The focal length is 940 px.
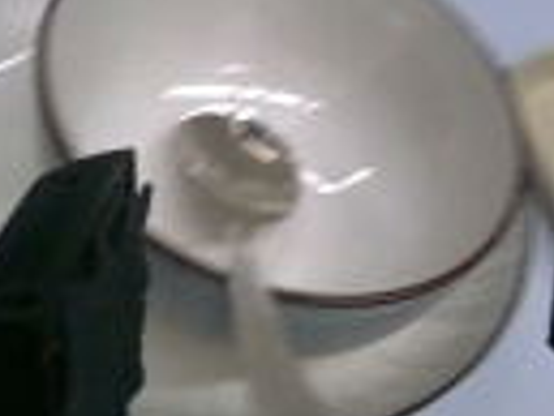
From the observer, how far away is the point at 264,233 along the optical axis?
231mm

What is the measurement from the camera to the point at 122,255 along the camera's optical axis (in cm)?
9.2

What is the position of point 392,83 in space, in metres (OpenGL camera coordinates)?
(0.030, 0.032, -0.243)

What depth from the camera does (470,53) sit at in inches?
9.31

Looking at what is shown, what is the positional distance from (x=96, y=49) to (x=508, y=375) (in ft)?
0.47

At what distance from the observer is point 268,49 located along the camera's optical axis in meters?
0.24

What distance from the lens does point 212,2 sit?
0.24 meters

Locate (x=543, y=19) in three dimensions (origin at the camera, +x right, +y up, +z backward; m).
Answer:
(0.106, 0.076, -0.373)

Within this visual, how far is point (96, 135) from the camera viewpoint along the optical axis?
8.59 inches

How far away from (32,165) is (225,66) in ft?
0.20

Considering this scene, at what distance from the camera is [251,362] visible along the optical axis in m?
0.20

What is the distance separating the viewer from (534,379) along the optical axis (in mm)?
265

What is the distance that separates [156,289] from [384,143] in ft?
0.27

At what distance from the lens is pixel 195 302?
7.37 inches

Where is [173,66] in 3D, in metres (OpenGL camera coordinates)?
(-0.026, 0.036, -0.237)

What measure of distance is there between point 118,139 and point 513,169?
9.3cm
